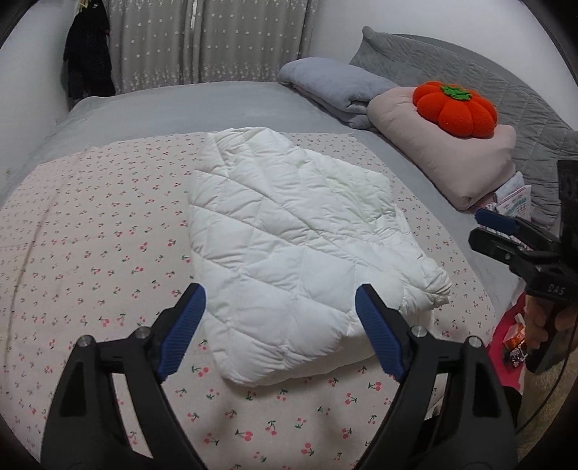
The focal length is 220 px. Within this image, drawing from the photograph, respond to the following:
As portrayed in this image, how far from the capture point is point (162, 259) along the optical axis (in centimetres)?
28.3

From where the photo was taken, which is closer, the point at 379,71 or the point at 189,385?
the point at 189,385

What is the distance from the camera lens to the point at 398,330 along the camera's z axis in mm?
74

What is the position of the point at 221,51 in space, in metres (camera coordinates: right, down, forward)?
(-0.576, -1.847, 1.686)

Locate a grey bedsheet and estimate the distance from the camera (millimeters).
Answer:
[202,105], 801 millimeters

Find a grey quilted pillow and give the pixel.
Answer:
(487, 83)

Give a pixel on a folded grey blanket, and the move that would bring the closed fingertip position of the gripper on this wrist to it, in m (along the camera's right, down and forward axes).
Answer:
(336, 86), offset (0.260, -0.674, 0.684)

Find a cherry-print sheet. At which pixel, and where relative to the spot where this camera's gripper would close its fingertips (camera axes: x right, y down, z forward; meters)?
(90, 235), offset (-0.319, -0.029, 0.152)

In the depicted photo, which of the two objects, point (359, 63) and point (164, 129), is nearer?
point (164, 129)

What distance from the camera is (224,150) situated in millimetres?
241

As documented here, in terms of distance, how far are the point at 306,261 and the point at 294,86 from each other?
1.462 metres

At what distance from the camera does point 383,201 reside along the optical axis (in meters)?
0.251

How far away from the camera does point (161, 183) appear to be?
39.8 centimetres

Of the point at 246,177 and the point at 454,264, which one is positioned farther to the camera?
the point at 454,264

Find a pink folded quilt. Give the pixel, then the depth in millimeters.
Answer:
(451, 155), 523 millimeters

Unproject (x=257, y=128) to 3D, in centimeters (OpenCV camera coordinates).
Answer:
(-2.4, -12.3, 24.8)

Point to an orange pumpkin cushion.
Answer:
[455,108]

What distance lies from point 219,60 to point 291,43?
2.765 feet

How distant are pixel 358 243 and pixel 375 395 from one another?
18.5cm

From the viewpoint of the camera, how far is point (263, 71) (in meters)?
2.035

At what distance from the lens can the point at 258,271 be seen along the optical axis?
0.179 metres

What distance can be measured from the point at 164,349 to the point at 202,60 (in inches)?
98.48

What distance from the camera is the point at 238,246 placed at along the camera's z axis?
0.629 feet
